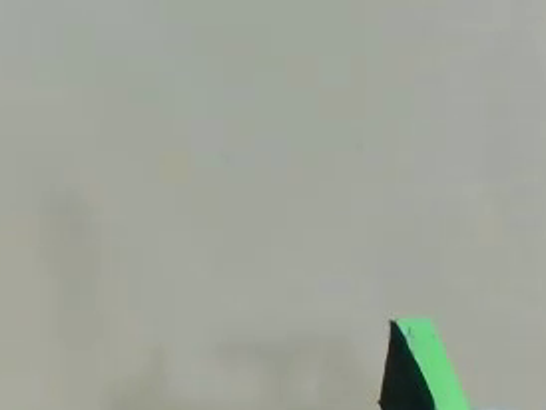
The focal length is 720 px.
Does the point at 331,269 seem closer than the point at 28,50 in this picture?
Yes

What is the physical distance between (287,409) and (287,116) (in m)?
0.19

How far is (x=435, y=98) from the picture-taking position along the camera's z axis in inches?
18.99

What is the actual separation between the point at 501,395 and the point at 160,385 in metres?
0.21

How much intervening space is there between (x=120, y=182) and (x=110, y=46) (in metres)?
0.10

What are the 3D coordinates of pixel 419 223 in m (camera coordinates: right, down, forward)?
(0.094, 0.013, 0.460)

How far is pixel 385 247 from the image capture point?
0.46 metres

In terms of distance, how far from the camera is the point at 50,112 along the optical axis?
47.2cm

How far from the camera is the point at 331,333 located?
44.1 centimetres

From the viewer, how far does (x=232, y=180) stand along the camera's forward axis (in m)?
0.46

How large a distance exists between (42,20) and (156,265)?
197 mm

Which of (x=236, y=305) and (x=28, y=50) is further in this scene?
(x=28, y=50)

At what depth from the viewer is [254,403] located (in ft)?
1.41

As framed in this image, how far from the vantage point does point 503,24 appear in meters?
0.50

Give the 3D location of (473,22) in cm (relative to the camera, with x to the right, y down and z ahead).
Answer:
(14.6, -12.8, 49.8)

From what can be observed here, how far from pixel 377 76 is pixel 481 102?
0.244 ft

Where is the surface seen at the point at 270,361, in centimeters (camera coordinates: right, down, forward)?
(-0.1, 9.5, 43.6)

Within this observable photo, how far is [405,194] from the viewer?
0.47 metres

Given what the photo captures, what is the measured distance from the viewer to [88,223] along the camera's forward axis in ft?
1.49

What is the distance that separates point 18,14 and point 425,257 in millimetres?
330
